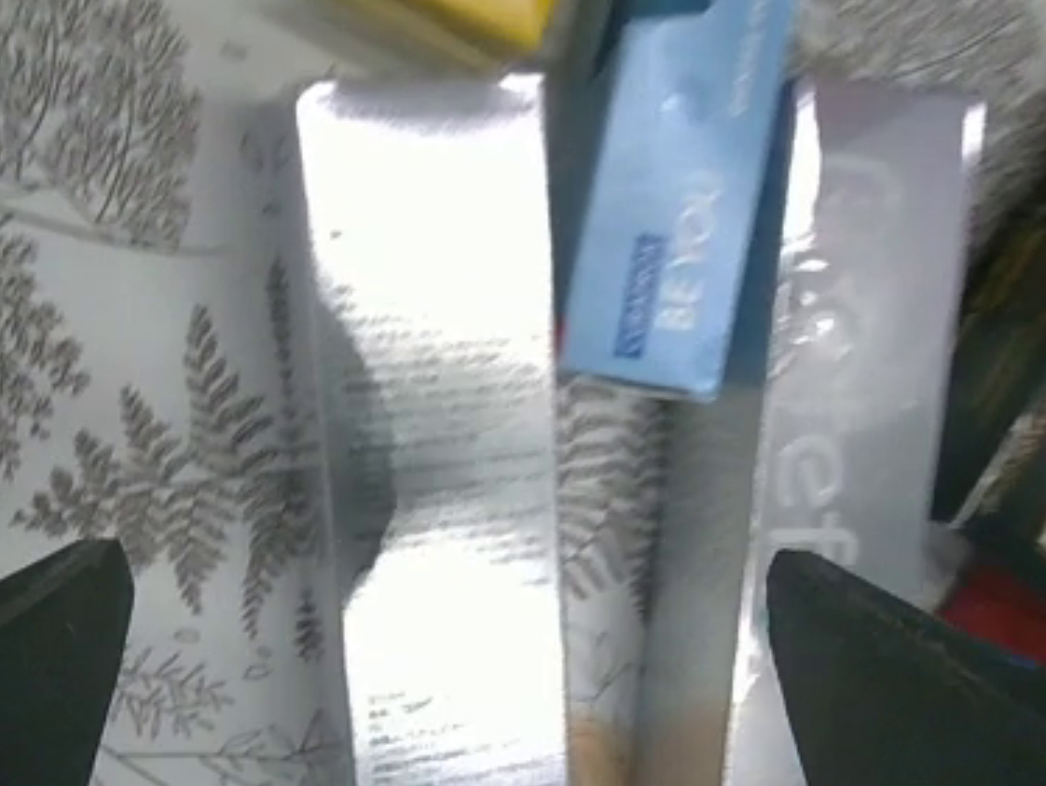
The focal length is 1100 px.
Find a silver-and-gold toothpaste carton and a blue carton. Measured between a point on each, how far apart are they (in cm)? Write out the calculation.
Silver-and-gold toothpaste carton: pixel (423, 172), depth ~ 18.2 cm
Blue carton: pixel (672, 121), depth ~ 19.3 cm
Offset across the image ~ 4.5 cm
Depth offset = 19.3 - 18.2 = 1.1 cm
Straight-line distance = sqrt(offset across the image**2 + depth offset**2) = sqrt(4.5**2 + 1.1**2) = 4.6 cm
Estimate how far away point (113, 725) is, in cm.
22.2
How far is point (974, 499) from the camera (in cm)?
23.1
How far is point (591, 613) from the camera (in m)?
0.253
